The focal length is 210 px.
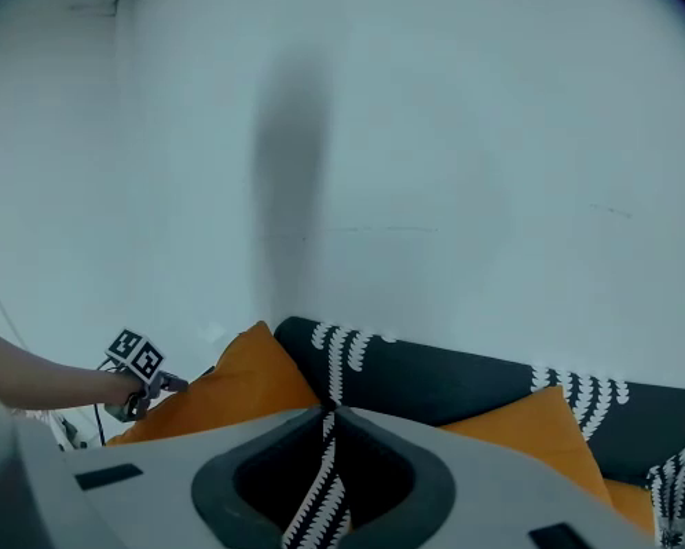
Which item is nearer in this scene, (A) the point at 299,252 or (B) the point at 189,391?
(B) the point at 189,391

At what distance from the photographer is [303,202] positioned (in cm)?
51.6

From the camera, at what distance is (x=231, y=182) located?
589mm

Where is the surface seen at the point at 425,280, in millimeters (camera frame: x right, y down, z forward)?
(183, 9, 445)

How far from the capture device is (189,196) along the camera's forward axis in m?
0.724

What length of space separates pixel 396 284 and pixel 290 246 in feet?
1.025

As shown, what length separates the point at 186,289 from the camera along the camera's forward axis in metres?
1.041

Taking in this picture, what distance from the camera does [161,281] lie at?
89.2 centimetres

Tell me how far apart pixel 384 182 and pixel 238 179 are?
441 millimetres

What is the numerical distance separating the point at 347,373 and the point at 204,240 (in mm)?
792

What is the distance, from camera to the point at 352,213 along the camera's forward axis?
46.8 centimetres

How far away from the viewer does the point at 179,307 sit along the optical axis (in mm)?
993

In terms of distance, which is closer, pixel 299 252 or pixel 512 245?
pixel 512 245

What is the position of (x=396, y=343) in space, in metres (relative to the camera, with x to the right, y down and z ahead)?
(0.148, 0.181, 0.528)

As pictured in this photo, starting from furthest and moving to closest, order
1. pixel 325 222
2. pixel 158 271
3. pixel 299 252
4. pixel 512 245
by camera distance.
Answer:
pixel 158 271, pixel 299 252, pixel 325 222, pixel 512 245

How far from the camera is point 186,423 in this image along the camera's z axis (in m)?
0.312

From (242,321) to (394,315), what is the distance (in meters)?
0.723

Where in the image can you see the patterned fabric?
(314, 518)
